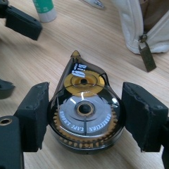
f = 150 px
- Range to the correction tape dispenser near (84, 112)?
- The correction tape dispenser near (84, 112) appears at a camera distance of 8.6 centimetres.
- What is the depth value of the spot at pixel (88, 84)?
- The depth of the spot at pixel (88, 84) is 9.9 centimetres.
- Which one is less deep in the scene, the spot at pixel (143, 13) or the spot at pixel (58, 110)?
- Between the spot at pixel (143, 13) and the spot at pixel (58, 110), the one more in the foreground is the spot at pixel (58, 110).
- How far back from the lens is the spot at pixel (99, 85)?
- In camera coordinates, the spot at pixel (99, 85) has a depth of 9.9 centimetres.
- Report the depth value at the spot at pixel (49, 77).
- Looking through the camera, the spot at pixel (49, 77) is about 15.7 centimetres away.
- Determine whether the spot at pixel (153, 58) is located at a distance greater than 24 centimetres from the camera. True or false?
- false
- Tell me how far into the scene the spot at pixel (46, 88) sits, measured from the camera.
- In this image, the depth of the spot at pixel (46, 88) is roughly 8.9 centimetres.
